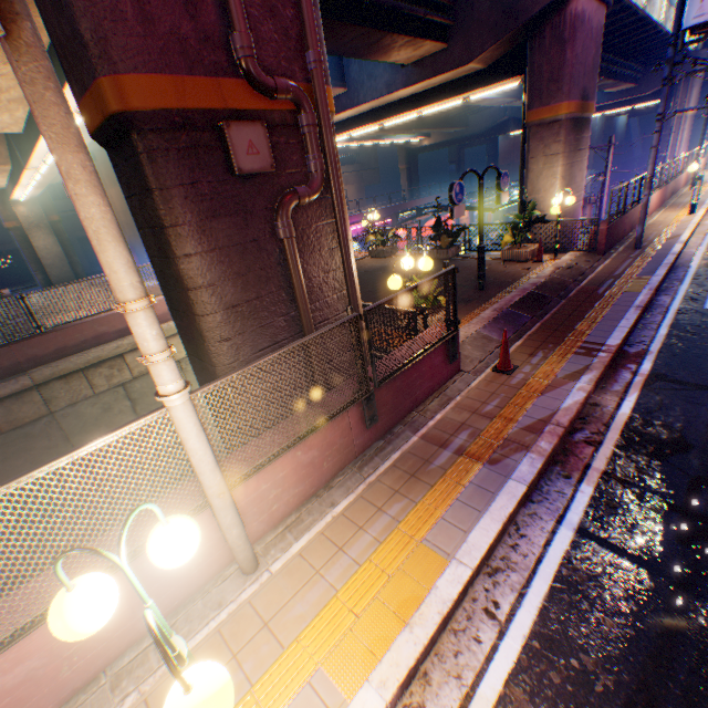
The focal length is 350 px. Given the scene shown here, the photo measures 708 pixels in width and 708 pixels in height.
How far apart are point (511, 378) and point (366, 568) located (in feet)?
14.5

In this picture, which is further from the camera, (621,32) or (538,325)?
(621,32)

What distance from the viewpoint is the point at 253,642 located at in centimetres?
334

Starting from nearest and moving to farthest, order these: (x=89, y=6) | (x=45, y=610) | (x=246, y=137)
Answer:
(x=45, y=610), (x=89, y=6), (x=246, y=137)

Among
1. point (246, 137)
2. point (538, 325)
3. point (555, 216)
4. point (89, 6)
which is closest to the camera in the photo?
point (89, 6)

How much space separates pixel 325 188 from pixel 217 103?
6.27ft

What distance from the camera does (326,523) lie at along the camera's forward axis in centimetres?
440

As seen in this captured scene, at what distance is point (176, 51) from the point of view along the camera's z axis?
3.92 metres

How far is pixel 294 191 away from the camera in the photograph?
503cm

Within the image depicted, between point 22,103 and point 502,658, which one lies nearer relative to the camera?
point 502,658

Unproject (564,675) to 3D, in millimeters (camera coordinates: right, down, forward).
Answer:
(1755, 2676, 2947)

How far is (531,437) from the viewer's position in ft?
17.0

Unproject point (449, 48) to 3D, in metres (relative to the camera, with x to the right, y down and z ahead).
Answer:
(3.57, -11.42, 13.21)

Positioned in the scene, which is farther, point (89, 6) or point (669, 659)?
point (89, 6)

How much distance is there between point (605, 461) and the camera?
4.85 meters

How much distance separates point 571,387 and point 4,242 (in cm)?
4621

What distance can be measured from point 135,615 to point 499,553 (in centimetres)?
376

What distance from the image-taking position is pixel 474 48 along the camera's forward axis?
12672 millimetres

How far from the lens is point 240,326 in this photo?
5188mm

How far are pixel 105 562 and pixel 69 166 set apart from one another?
3236 mm

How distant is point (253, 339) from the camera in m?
5.38

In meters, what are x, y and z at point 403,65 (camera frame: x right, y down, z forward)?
(2.06, -12.04, 14.79)

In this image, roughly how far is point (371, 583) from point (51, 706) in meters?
2.91
